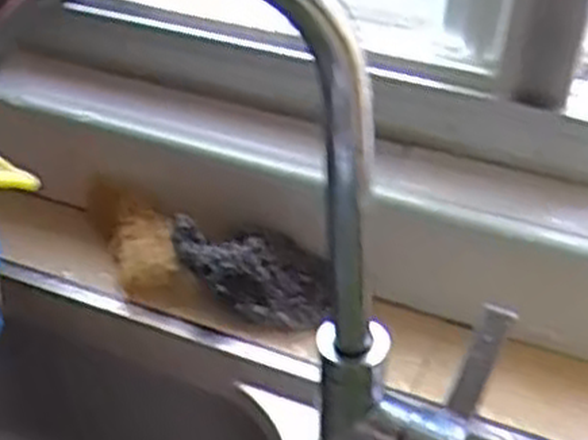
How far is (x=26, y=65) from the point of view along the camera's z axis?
0.760 m

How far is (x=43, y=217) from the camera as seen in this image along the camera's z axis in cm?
78.5

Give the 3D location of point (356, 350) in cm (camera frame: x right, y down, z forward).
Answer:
(3.6, 7.5, 53.4)

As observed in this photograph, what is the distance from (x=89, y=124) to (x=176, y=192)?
9.3 centimetres

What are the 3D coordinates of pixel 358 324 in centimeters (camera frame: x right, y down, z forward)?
(3.7, 5.9, 52.7)

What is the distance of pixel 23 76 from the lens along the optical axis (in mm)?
756

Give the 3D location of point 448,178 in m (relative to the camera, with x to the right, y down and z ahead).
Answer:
(0.109, -0.029, 0.670)

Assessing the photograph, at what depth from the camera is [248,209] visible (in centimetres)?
78.9

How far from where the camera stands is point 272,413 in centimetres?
63.1

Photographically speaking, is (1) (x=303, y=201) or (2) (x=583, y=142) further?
(1) (x=303, y=201)

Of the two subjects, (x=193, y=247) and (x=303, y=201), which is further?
(x=303, y=201)

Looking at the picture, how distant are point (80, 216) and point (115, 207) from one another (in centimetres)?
6.2

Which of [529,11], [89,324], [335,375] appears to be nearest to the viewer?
[335,375]

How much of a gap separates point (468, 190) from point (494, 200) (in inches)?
0.75

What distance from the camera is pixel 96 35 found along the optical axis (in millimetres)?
744

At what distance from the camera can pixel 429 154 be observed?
0.681 metres

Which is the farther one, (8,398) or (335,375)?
(8,398)

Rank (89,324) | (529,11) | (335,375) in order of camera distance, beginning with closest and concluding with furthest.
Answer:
1. (335,375)
2. (529,11)
3. (89,324)

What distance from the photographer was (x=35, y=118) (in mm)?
717

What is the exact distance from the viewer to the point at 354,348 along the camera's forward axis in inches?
21.01

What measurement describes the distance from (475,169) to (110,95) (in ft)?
0.986

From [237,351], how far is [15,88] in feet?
0.913

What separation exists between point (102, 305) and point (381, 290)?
0.698 ft
